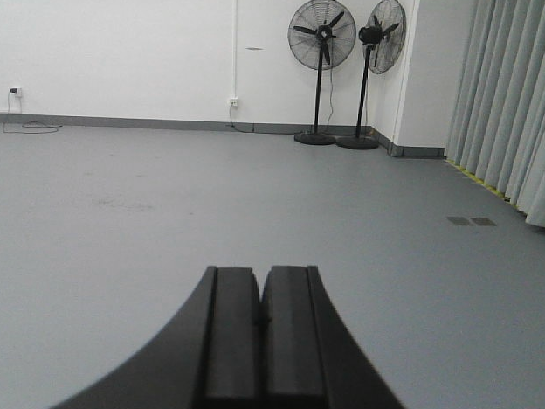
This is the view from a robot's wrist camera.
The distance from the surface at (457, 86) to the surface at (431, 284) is 7.0 ft.
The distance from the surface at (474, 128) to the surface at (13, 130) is 12.8 ft.
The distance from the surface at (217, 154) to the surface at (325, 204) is 4.1 ft.
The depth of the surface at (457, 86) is 11.2 ft.
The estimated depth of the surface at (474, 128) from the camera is 10.2 ft.
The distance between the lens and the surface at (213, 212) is 7.9 ft.
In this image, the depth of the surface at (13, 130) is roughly 12.9 ft.
